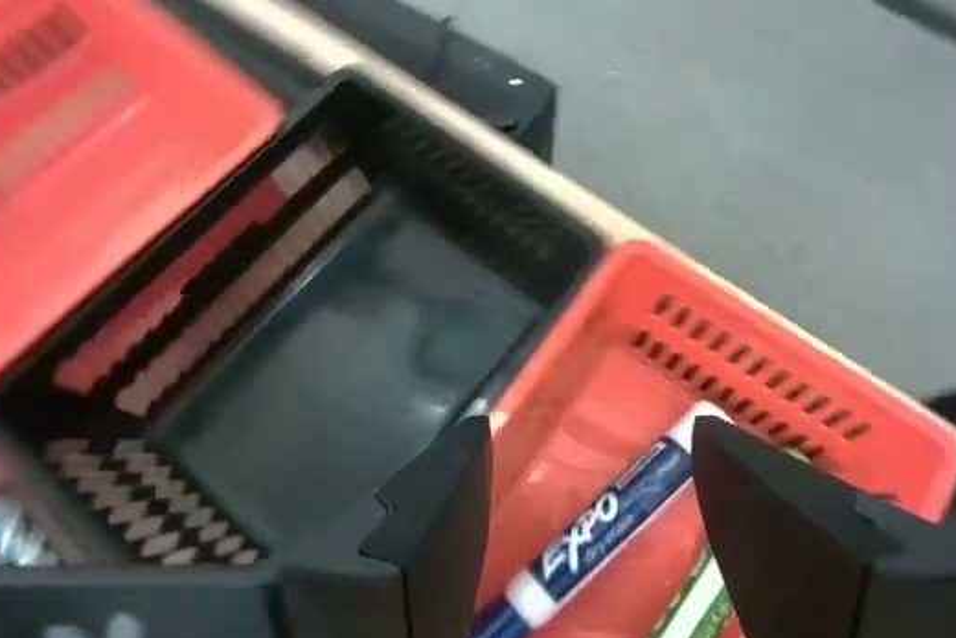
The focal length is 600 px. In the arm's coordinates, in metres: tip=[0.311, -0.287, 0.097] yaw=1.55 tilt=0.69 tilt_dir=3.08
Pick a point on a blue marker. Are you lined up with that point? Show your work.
Blue marker: pixel (629, 504)
Where the gripper would land if it went straight down: (553, 484)
Gap right in the picture: about 0.023 m
Gap up in the picture: about -0.008 m
Picture right, in the arm's axes = (cos(yaw), sin(yaw)) = (cos(1.55), sin(1.55)) = (0.021, 1.000)
Picture up, in the arm's axes = (-sin(yaw), cos(yaw)) = (-1.000, 0.021)
Move = gap right * picture right + gap up * picture up = 0.023 * (0.021, 1.000) + (-0.008) * (-1.000, 0.021) = (0.008, 0.023) m
Goal = tip + move = (0.311, -0.287) + (0.008, 0.023) = (0.319, -0.264) m
Distance to move = sqrt(0.008^2 + 0.023^2) = 0.024 m
Lined up (within 0.02 m)? 0.024 >= 0.02, so no
